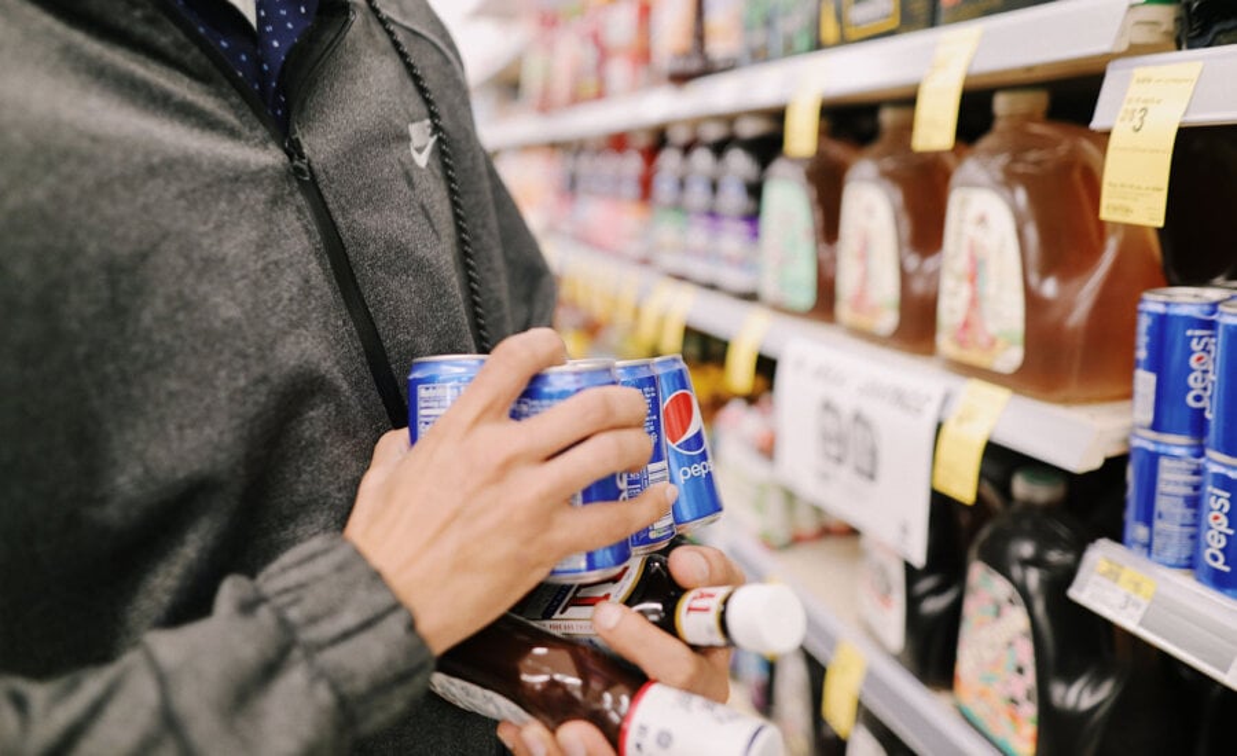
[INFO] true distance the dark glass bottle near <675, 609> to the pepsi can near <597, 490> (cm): 11.8
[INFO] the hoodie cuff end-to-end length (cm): 8.8
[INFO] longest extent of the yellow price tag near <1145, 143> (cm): 9.9
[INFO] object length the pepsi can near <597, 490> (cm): 10.7
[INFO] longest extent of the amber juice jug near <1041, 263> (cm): 24.2
